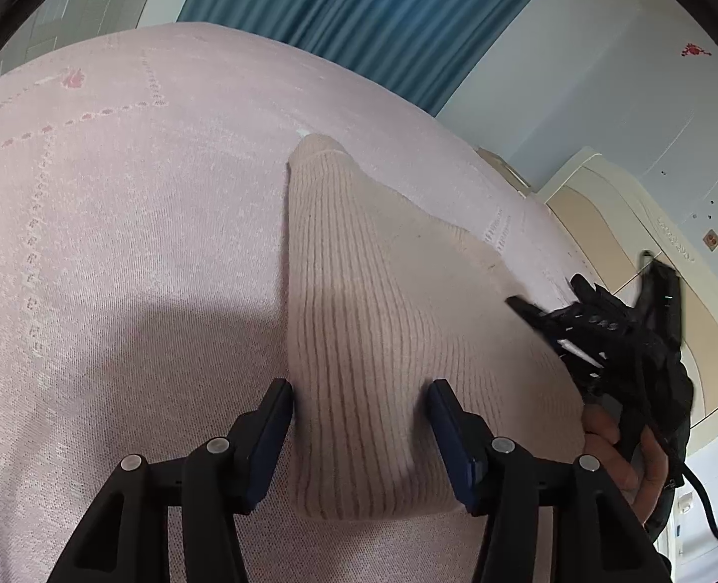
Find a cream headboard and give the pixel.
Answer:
(615, 197)

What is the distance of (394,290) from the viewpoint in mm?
156

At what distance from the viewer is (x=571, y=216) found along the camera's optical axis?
1470 mm

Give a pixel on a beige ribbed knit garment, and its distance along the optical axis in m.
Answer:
[365,319], 0.136 m

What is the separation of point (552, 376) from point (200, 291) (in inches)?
9.45

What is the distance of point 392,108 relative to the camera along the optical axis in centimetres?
88.8

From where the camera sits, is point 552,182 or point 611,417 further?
point 552,182

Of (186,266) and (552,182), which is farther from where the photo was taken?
(552,182)

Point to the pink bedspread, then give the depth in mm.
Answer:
(115, 259), 136 mm

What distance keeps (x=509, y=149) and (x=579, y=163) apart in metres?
0.729

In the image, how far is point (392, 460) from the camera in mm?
103

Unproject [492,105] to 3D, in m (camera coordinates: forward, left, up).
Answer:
(1.819, -0.969, 1.381)

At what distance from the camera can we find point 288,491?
0.354ft

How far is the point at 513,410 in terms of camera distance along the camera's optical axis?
15.3 centimetres

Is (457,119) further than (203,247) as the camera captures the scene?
Yes

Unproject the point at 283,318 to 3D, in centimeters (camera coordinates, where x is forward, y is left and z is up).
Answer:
(17.6, 4.4, -1.5)

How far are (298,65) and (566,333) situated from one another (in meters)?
0.942

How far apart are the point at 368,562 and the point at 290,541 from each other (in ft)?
0.133

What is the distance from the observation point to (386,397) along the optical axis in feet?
0.377

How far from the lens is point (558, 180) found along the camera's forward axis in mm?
1599
